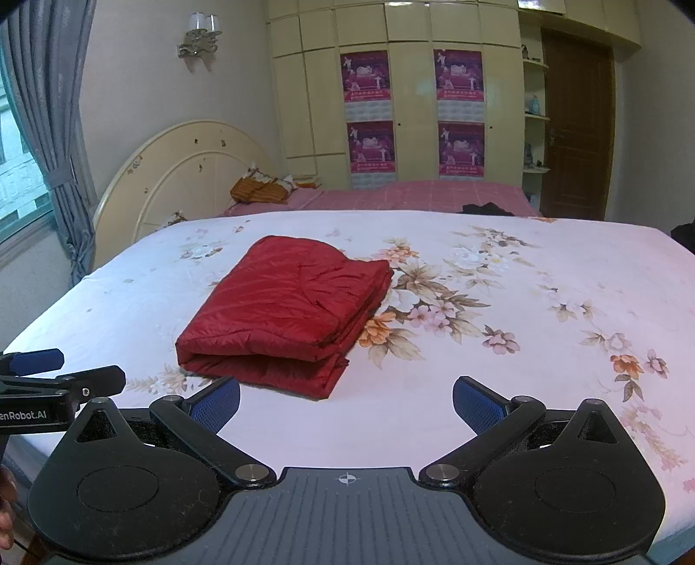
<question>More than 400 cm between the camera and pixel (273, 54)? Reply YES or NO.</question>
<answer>NO</answer>
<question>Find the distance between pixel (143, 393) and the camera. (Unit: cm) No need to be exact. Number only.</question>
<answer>35</answer>
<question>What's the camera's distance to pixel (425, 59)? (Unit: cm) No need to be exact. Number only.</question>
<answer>203</answer>
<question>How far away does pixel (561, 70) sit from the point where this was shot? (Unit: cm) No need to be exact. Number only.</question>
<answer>202</answer>
